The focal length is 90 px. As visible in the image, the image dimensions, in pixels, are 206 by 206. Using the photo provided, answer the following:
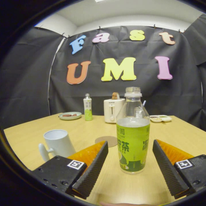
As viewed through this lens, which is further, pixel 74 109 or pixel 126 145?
pixel 74 109

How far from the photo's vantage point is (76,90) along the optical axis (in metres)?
0.965

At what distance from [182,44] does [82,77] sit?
128.4 cm

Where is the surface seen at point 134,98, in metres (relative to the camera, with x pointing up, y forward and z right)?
(0.008, 0.143, 0.051)

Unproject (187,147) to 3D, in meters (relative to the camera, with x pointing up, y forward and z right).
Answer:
(-0.173, 0.167, 0.255)

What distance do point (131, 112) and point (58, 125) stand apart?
0.558m

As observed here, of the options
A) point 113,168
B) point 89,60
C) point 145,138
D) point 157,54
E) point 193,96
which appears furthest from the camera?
point 89,60

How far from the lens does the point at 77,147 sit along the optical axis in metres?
0.290

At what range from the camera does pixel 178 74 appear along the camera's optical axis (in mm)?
634

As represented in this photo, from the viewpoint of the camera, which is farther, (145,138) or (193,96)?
(193,96)

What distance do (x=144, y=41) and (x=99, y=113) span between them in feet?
3.426

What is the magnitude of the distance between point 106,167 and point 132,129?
159 millimetres

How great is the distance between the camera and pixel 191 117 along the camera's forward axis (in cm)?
58.2

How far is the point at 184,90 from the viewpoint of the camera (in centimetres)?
61.5

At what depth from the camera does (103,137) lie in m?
0.376

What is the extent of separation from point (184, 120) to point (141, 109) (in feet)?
2.893

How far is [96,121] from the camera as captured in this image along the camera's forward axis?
642 mm

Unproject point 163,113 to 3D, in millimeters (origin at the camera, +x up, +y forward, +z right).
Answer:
(-116, 713, 546)

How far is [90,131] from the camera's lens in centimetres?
45.8

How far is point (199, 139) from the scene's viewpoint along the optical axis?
17.3 cm

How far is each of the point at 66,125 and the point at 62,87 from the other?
638 millimetres

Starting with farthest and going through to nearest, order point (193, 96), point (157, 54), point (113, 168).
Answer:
point (157, 54), point (193, 96), point (113, 168)
